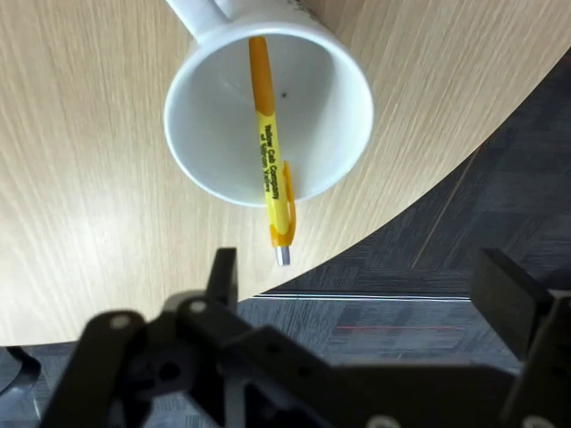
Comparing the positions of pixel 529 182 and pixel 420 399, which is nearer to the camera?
pixel 420 399

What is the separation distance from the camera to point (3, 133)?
0.28 meters

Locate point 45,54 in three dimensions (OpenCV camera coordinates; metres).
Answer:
(-0.141, -0.094, 0.253)

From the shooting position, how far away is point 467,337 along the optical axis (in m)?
2.11

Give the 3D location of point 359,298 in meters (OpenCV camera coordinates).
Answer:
(0.302, 0.347, 1.794)

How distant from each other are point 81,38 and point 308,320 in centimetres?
172.5

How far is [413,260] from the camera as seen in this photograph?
5.423 feet

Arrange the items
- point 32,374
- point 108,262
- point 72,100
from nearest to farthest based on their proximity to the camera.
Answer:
point 72,100
point 108,262
point 32,374

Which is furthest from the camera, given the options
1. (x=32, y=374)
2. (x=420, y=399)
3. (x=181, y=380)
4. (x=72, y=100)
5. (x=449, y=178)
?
(x=449, y=178)

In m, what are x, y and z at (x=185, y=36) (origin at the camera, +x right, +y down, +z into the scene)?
(-0.059, -0.104, 0.255)

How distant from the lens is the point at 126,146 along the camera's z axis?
0.988 feet

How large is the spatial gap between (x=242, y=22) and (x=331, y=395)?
148 millimetres

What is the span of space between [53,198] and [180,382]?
262 mm

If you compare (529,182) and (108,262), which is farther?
(529,182)

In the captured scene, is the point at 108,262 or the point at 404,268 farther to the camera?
the point at 404,268

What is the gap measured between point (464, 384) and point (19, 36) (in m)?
0.28

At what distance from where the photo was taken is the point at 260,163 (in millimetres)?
239

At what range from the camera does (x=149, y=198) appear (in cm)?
33.3

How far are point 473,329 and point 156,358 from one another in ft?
7.24

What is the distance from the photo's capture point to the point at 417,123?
314 mm

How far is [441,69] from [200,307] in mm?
242

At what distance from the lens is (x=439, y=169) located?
0.35 m

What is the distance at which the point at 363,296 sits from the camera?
1.78 meters
